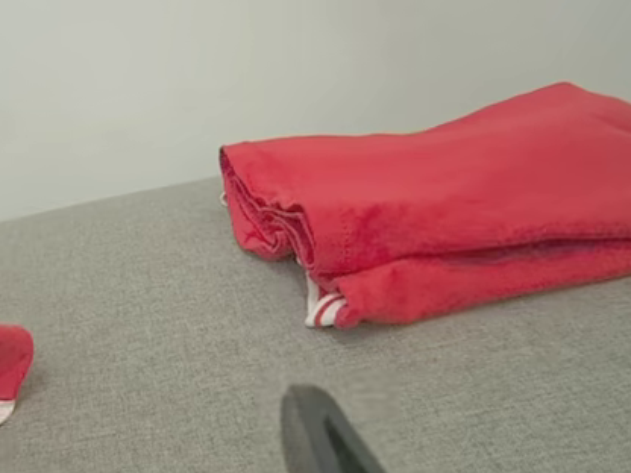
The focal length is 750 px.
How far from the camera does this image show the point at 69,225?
404 millimetres

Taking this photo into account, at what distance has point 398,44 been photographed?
642mm

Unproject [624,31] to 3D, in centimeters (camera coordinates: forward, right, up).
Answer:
(69.4, 24.0, 15.8)

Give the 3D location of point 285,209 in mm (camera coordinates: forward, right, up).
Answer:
(310, -13, 10)

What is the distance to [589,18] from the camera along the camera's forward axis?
2.236 feet

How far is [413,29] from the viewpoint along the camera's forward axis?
0.64 m

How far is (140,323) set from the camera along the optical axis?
296 mm

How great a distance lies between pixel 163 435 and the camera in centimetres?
23.3

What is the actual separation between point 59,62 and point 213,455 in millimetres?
428

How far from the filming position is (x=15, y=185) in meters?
0.58

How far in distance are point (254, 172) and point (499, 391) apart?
173 mm

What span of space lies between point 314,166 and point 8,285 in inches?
6.08

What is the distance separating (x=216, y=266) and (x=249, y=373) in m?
0.09

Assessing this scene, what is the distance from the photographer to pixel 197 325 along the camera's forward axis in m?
0.29

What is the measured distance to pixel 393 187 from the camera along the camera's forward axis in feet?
1.01

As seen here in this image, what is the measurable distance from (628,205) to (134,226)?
22.6cm

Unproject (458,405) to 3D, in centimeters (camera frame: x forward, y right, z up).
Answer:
(24.7, 4.6, -5.4)
